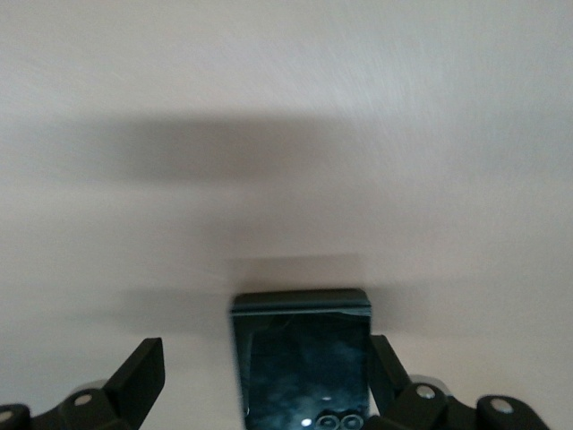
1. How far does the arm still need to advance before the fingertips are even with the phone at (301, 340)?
1.1 cm
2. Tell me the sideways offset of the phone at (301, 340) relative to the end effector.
1.7 cm right
